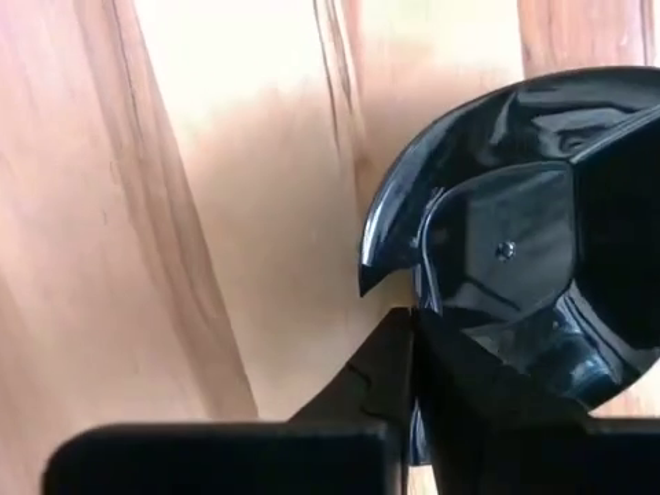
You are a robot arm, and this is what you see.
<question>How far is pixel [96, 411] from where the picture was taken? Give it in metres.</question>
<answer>approx. 0.119 m</answer>
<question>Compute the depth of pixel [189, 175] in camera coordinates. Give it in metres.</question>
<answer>approx. 0.108 m</answer>
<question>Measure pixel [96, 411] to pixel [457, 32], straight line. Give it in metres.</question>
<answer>approx. 0.132 m</answer>
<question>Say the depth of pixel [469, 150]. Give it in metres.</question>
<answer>approx. 0.093 m</answer>
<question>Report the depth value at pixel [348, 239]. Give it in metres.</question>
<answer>approx. 0.117 m</answer>
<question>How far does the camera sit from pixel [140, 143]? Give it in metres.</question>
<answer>approx. 0.105 m</answer>
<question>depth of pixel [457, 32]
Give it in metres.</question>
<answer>approx. 0.107 m</answer>
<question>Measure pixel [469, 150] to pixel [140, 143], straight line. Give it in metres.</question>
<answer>approx. 0.074 m</answer>
